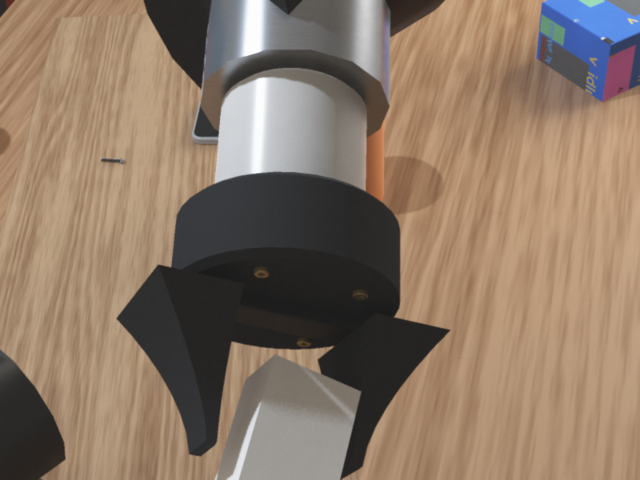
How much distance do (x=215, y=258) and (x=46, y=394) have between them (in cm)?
55.4

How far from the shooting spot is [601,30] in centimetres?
111.1

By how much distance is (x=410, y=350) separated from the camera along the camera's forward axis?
38.4 centimetres

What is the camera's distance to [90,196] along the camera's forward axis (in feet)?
3.458

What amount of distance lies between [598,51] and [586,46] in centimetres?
1.5

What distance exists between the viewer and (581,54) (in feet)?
3.719

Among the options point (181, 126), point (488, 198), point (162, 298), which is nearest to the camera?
point (162, 298)

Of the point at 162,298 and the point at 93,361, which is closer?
the point at 162,298

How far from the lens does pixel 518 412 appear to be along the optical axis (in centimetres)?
85.5

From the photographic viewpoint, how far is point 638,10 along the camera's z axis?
3.726 feet

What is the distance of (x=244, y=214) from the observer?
36.7cm

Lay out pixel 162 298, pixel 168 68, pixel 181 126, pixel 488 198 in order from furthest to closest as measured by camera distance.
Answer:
pixel 168 68 > pixel 181 126 > pixel 488 198 > pixel 162 298

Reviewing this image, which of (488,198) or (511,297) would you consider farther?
(488,198)

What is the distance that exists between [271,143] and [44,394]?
545mm

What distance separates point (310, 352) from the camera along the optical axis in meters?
0.904

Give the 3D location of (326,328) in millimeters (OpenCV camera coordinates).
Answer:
(2, 29, 391)

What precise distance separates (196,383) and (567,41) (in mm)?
865

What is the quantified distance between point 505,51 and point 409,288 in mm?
361

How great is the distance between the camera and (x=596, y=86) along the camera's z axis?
3.716ft

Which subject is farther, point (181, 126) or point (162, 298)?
point (181, 126)

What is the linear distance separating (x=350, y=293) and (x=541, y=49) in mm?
854

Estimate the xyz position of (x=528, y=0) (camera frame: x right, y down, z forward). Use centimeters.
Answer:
(22.4, -25.8, 128.1)

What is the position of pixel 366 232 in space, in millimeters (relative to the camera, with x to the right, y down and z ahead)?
(14, -2, 373)
